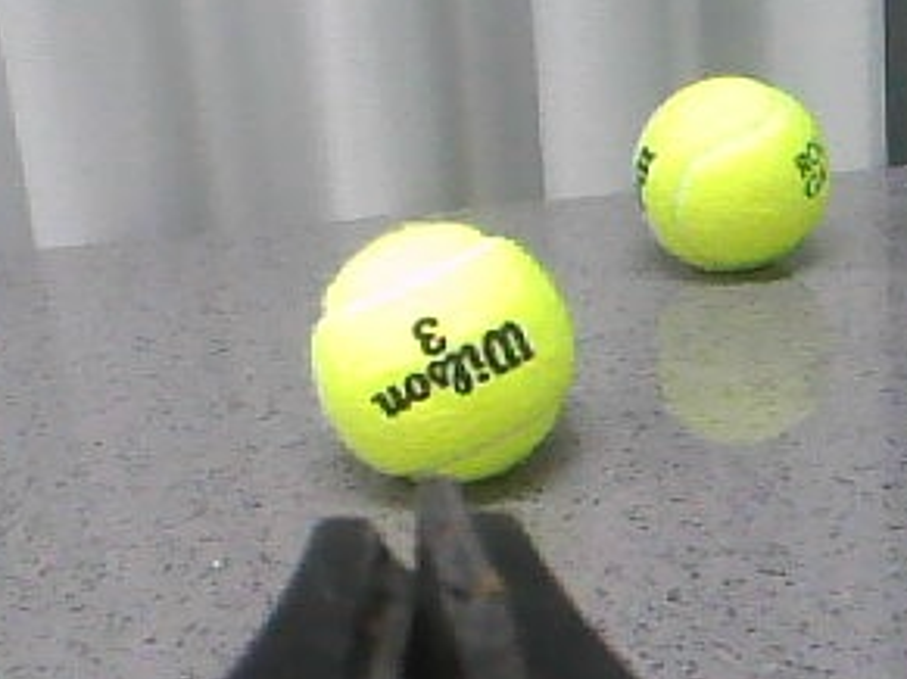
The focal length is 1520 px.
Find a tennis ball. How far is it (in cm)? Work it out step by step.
Position in the image: (444, 344)
Edge pixels: (313, 350), (571, 350)
Size in pixels = 571 - 313 = 258 px
Actual size ≈ 6.6 cm
Depth = focal length * actual size / size in pixels = 1520 * 6.6 / 258 = 38.9 cm
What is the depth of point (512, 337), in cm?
37.5
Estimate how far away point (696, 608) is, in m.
0.329
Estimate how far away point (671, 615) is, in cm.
32.7
